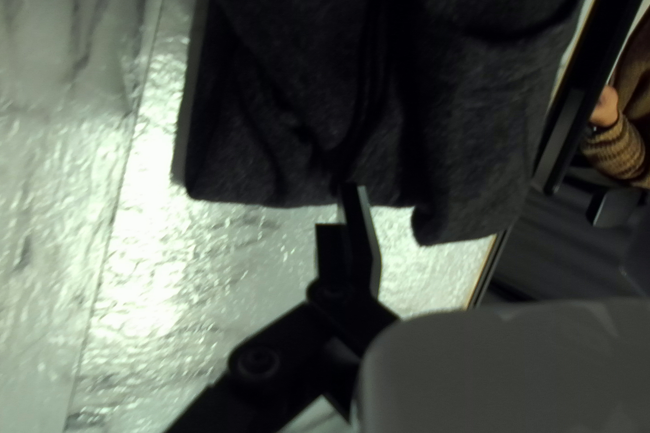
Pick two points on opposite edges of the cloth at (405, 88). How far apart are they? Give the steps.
Actual size ≈ 15.0 cm
Opposite edges: (200, 65), (547, 105)
Size in pixels = sqrt((547 - 200)^2 + (105 - 65)^2) = 349 px
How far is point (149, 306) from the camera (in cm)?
21.8
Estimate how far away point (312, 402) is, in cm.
10.8
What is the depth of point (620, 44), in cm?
37.8
